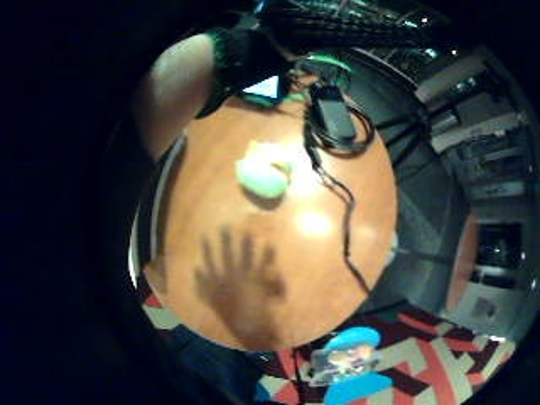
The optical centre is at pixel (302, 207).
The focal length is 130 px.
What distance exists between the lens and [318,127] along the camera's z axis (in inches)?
8.65

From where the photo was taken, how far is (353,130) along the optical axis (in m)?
0.220

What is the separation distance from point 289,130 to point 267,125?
0.046 metres

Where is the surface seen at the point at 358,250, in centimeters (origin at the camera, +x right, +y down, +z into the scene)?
(11.4, 8.8, 23.6)

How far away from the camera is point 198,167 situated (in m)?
0.192

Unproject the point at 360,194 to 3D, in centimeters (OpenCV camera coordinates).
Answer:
(11.9, -2.5, 24.6)

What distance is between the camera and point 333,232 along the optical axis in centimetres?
23.1

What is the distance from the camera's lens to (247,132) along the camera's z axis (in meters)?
0.215

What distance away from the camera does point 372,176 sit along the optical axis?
0.843ft

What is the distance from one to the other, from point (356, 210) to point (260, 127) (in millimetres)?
253

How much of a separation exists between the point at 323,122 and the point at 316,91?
0.068 m

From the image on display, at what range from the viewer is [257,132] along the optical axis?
0.219 metres

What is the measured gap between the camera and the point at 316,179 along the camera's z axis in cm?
23.3

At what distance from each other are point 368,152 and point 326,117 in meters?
0.128

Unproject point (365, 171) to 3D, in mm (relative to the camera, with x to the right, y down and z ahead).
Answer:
(138, -78, 254)

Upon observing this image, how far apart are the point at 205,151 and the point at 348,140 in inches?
11.11

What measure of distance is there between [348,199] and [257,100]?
276 mm

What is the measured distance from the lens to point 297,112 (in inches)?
9.36
